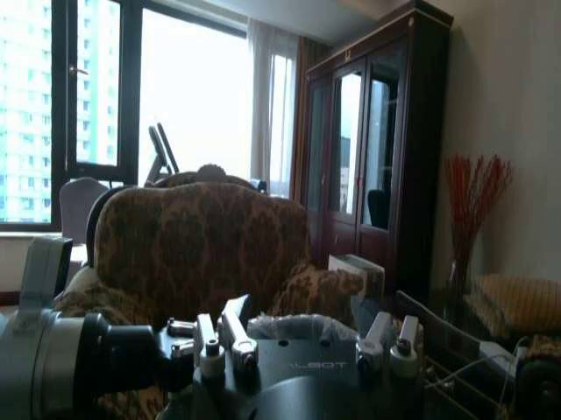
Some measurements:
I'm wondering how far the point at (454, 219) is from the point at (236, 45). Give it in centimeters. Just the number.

268.0

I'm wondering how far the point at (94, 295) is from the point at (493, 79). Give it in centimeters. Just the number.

252.0

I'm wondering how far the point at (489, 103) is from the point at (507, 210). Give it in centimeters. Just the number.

58.0

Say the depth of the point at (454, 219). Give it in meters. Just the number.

1.957

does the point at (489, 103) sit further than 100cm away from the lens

Yes.

